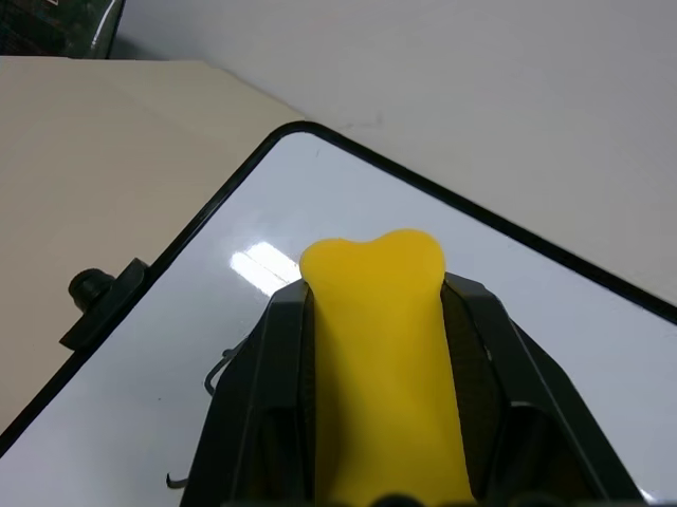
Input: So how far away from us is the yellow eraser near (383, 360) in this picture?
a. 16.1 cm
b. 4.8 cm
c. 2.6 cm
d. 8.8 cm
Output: d. 8.8 cm
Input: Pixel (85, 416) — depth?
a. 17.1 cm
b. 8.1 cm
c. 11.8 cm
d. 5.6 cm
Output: c. 11.8 cm
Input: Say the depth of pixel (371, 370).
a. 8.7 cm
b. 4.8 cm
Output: a. 8.7 cm
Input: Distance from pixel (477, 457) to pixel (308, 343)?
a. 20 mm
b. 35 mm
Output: b. 35 mm
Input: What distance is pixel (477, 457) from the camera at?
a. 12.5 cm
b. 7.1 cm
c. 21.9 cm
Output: b. 7.1 cm
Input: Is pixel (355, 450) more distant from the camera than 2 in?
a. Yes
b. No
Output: a. Yes
